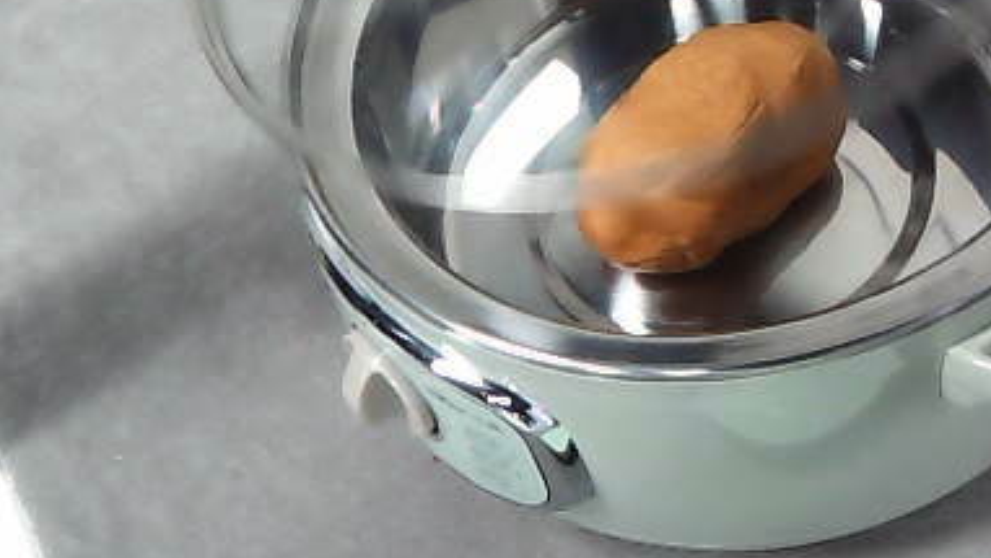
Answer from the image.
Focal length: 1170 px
Prompt: need width of the orange-brown potato
Response: 0.060 meters

